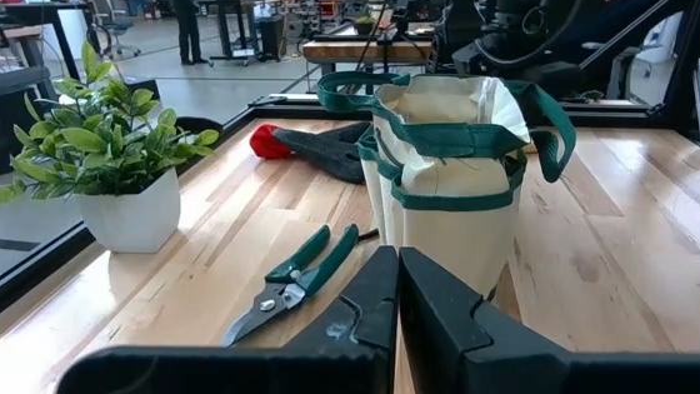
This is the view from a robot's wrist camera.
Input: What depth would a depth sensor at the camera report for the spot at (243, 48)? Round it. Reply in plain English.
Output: Depth: 428 centimeters.
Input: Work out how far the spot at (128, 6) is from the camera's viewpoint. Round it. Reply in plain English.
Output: Approximately 441 centimeters.
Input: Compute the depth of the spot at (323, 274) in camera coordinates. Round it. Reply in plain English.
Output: The spot at (323, 274) sits about 34 centimeters away.
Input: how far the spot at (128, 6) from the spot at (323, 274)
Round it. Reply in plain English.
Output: About 515 centimeters, straight-line.
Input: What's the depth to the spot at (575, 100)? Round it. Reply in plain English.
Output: It's 75 centimeters away.
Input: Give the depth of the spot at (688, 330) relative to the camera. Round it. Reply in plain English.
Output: I'd estimate 28 centimeters.
